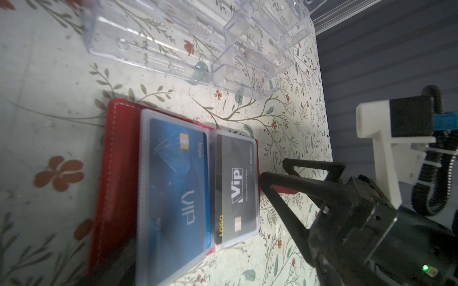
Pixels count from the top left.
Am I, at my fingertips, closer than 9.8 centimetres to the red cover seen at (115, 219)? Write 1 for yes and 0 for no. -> 1
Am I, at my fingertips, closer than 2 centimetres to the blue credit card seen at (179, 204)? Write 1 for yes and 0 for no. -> 0
